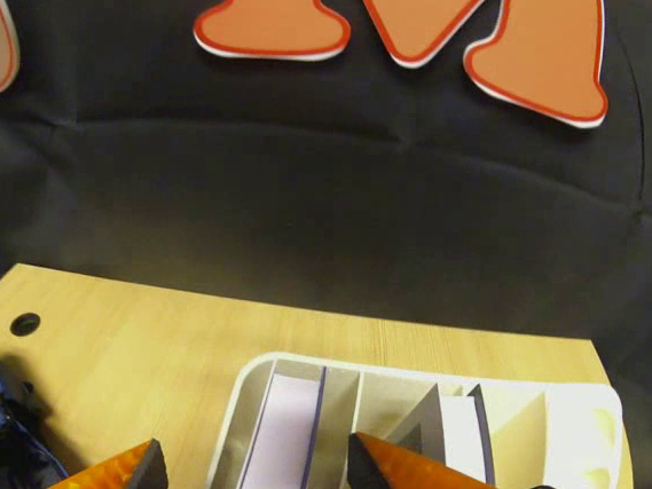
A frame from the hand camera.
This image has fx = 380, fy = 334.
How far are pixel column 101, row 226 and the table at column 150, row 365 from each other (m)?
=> 0.243 m
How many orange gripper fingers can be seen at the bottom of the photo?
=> There are two orange gripper fingers.
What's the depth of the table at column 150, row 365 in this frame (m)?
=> 0.414 m
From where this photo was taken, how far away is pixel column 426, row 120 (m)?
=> 0.331 m
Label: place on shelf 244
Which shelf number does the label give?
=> Shelf 244
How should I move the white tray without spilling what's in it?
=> Hold it by both sides and keep it level as you lift it.
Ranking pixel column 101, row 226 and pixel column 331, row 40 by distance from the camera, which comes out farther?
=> Pixel column 101, row 226
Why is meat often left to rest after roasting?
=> So it keeps its juices
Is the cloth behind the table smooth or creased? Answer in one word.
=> Creased
